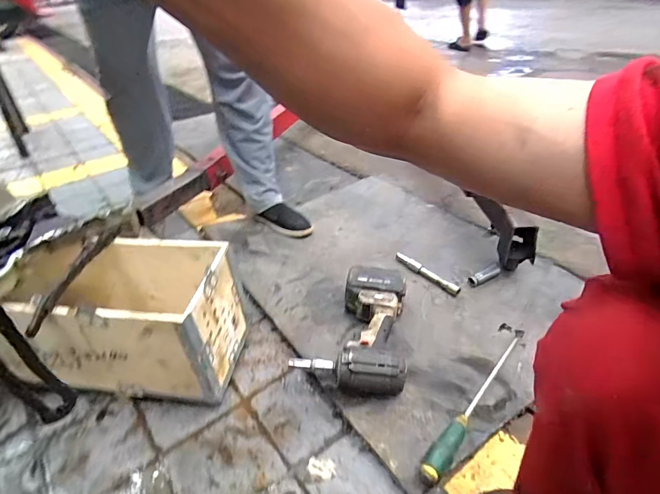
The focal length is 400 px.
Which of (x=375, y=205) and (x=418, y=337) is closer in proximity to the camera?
(x=418, y=337)

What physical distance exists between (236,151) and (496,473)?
0.952 m

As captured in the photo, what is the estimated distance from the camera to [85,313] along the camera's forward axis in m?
0.582

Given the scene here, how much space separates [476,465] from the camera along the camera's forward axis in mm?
606

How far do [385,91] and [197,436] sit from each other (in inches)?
24.86

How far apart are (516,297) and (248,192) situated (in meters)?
0.737

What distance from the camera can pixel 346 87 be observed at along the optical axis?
0.916 feet

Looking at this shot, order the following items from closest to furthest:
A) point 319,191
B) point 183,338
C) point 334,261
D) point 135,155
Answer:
1. point 183,338
2. point 334,261
3. point 135,155
4. point 319,191

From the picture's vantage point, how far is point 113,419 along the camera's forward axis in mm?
696

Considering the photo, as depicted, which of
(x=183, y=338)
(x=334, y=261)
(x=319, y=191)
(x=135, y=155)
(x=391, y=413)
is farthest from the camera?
(x=319, y=191)

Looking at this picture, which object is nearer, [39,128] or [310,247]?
[310,247]

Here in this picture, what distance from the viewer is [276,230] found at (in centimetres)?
112.1

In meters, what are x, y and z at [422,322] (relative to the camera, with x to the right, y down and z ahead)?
(0.193, 0.158, 0.841)

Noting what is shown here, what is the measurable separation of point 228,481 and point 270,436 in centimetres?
8.9

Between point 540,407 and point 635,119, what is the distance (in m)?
0.199

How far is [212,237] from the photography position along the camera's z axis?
42.26 inches

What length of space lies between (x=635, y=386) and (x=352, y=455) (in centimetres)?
48.6

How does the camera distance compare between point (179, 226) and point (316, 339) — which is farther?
point (179, 226)

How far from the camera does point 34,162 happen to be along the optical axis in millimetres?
1696

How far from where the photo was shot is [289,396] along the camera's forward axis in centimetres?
71.2

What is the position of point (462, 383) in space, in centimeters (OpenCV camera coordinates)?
(23.6, 24.3, 71.3)

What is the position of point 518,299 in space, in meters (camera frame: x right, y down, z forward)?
(0.416, 0.116, 0.885)

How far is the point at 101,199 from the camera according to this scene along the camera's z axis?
1.350 m
